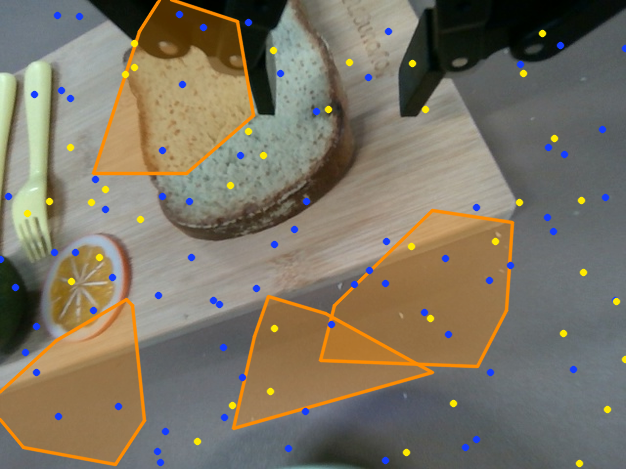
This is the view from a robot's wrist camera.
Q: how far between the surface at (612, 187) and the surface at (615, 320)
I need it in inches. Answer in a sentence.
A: The real-world distance between the surface at (612, 187) and the surface at (615, 320) is approximately 2.2 inches.
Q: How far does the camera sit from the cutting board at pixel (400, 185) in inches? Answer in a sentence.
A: The range from the camera to the cutting board at pixel (400, 185) is 6.7 inches.
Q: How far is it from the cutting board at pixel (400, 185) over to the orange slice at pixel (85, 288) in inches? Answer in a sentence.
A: The distance from the cutting board at pixel (400, 185) to the orange slice at pixel (85, 288) is 6.8 inches.
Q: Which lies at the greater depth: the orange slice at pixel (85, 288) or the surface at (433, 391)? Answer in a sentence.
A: Comparing how far the orange slice at pixel (85, 288) and the surface at (433, 391) are from the camera, the farther is the orange slice at pixel (85, 288).
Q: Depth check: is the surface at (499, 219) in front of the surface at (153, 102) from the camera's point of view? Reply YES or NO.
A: YES
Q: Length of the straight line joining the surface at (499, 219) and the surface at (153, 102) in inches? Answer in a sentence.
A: The distance separating the surface at (499, 219) and the surface at (153, 102) is roughly 7.4 inches.
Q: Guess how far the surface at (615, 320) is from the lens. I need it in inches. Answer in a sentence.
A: The surface at (615, 320) sits 5.6 inches from the camera.
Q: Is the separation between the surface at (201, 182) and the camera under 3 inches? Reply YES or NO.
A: NO
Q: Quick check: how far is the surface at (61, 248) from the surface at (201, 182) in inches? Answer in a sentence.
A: Measured in 3D, the distance from the surface at (61, 248) to the surface at (201, 182) is 4.2 inches.
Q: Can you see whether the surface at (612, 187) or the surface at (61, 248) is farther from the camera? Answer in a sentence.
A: Between the surface at (612, 187) and the surface at (61, 248), the more distant from the lens is the surface at (61, 248).
